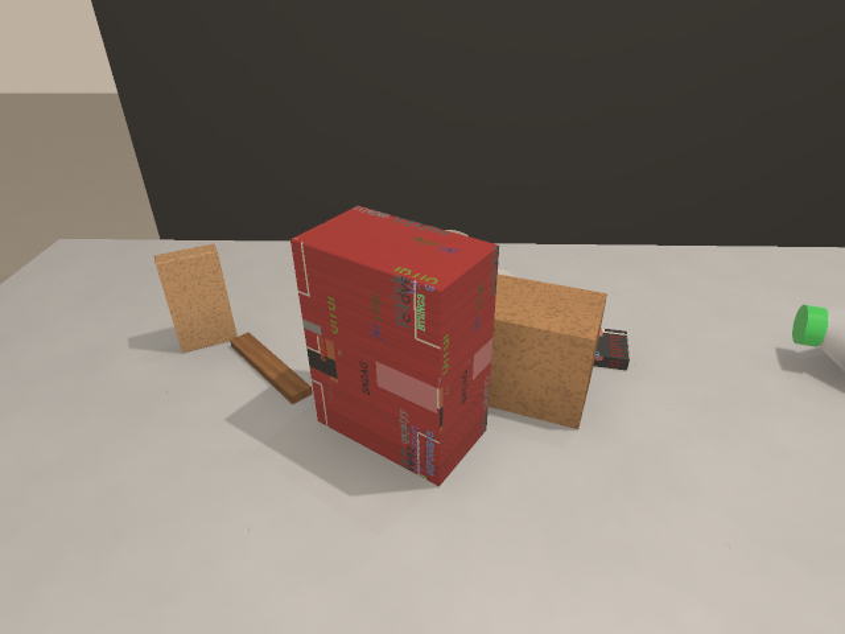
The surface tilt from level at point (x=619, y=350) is 1 degree.
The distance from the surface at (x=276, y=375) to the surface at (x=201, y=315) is 85 mm.
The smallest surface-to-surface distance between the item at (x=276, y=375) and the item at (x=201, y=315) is 6 mm.
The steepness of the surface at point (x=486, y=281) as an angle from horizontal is 90 degrees.
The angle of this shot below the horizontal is 34 degrees.
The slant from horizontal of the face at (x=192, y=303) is 90 degrees.
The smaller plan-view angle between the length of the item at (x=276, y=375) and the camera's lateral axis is 48 degrees.
